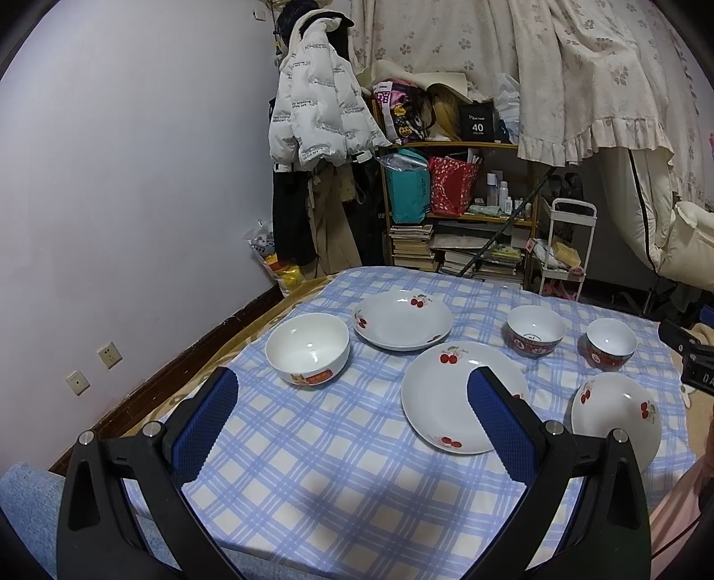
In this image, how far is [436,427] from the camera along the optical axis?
32.2cm

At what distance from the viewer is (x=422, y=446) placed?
0.301 meters

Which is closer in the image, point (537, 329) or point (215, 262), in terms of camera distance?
point (537, 329)

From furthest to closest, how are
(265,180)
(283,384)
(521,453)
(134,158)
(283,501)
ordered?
(265,180) → (134,158) → (283,384) → (283,501) → (521,453)

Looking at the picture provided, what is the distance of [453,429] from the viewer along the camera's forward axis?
1.029 ft

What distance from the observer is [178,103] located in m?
0.798

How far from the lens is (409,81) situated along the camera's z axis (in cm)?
91.1

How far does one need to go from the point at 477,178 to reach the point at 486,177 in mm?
47

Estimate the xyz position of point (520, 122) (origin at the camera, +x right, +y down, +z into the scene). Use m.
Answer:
(0.642, -0.646, 0.764)

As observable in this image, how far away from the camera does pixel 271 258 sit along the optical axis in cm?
127.7

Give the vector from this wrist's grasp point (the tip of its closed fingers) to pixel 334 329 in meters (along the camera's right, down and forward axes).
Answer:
(-0.032, 0.031, 0.335)

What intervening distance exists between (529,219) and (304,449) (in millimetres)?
1174

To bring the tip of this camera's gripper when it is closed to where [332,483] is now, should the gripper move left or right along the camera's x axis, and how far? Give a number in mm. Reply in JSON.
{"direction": "left", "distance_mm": 25}

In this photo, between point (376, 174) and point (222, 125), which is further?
point (376, 174)

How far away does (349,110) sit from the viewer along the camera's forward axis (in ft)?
3.067

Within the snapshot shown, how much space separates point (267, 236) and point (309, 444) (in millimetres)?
1106

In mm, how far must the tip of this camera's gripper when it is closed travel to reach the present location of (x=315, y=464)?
253

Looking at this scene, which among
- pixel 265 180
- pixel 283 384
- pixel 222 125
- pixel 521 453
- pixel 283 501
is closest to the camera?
pixel 521 453

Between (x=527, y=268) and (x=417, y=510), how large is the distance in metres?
1.168

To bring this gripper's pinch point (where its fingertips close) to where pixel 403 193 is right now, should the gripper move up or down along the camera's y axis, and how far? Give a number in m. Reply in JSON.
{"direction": "up", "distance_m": 0.450}

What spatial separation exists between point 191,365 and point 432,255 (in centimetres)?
125.7

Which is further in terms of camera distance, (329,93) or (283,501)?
(329,93)

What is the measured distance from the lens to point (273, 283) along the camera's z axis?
4.948 ft

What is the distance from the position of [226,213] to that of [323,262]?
21.13 inches

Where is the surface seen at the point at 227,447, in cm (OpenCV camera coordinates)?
(-17.8, 22.2, 31.4)

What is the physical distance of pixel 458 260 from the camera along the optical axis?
121.4 cm

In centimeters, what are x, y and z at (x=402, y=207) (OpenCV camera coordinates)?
(21.6, -36.6, 116.4)
